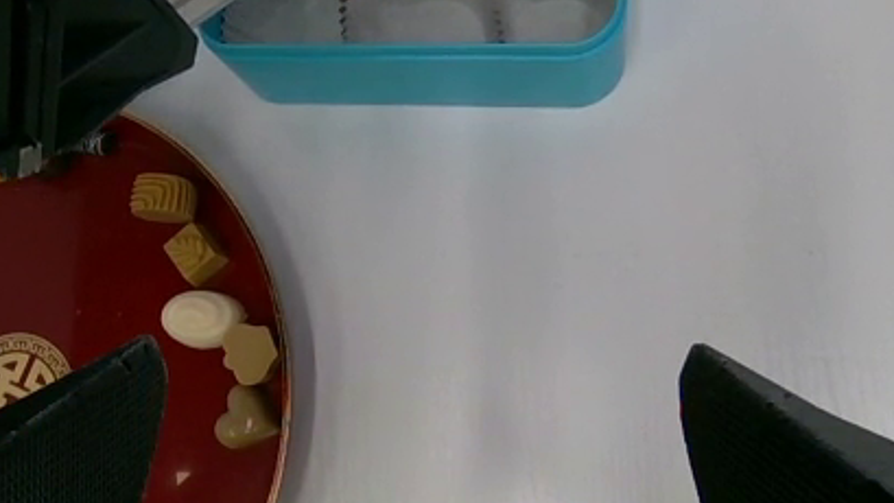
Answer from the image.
Determine whether the gripper fingers lie to the left or right of the teal box at <462, 75> in image coordinates. Format: JSON -> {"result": "left"}
Seen in this image, does the red plate at <40, 259> lie right or left of the gripper? Format: JSON -> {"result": "left"}
In the image, to move the red plate at <40, 259> to the teal box at <462, 75>, is the direction down or up? Format: JSON -> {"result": "up"}
